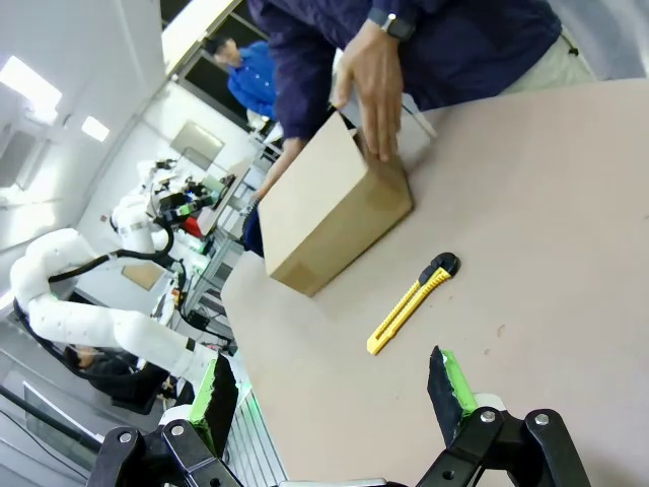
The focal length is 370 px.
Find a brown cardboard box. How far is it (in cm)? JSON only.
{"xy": [339, 198], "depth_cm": 50.3}
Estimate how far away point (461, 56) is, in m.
0.510
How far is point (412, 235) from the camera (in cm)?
48.3
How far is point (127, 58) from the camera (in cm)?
325.9
